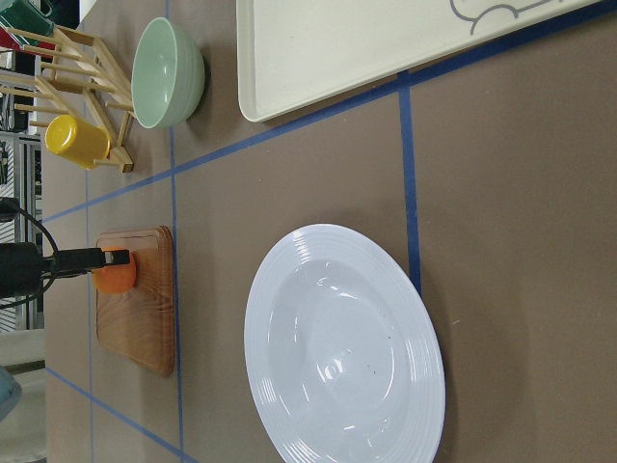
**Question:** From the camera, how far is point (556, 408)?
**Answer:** About 0.266 metres.

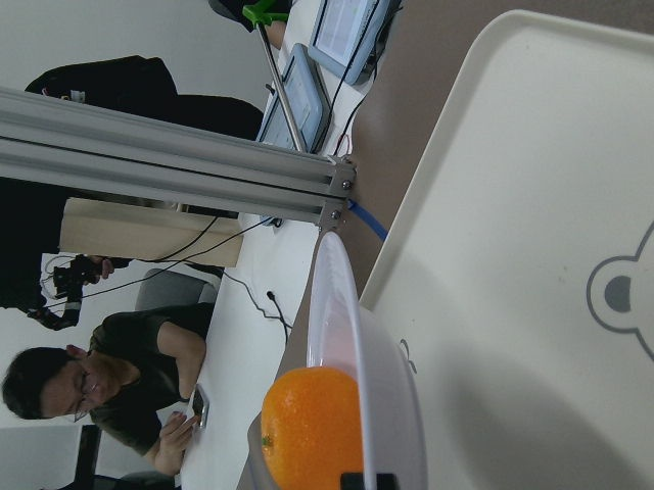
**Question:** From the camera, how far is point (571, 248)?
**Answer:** About 0.244 metres.

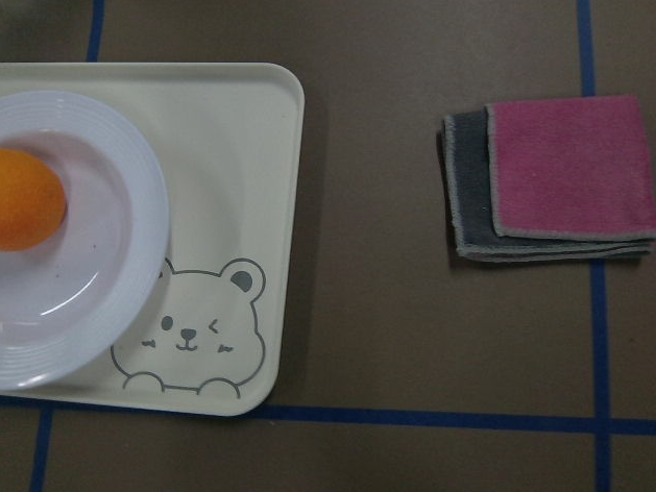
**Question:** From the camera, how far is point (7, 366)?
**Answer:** About 0.341 metres.

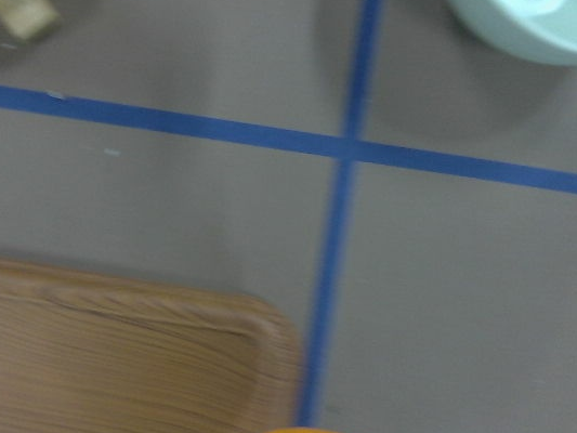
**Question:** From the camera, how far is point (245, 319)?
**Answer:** About 0.214 metres.

